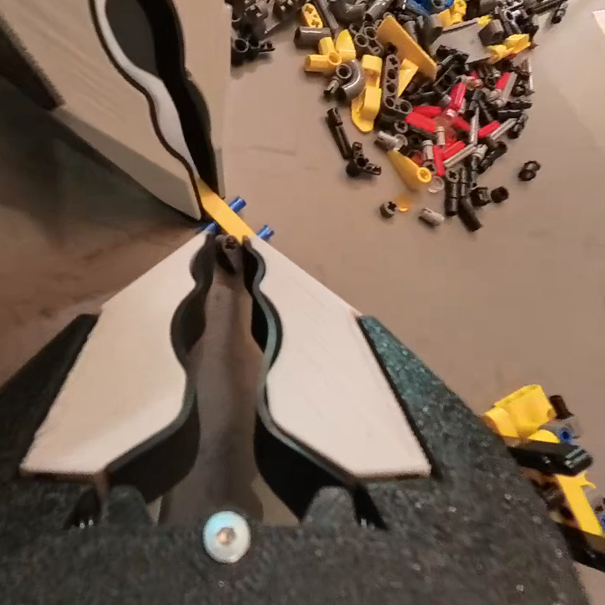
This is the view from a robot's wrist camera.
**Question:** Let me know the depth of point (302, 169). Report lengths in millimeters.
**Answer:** About 180 mm from the camera.

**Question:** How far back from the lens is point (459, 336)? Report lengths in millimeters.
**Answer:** Somewhere near 196 mm.

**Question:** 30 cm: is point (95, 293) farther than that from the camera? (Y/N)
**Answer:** N.

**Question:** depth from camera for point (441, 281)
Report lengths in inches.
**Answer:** It's about 7.8 in away.

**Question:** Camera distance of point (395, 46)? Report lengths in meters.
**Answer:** Depth: 0.206 m.

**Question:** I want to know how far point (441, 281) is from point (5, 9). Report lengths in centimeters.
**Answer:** It comes to 18.4 cm.

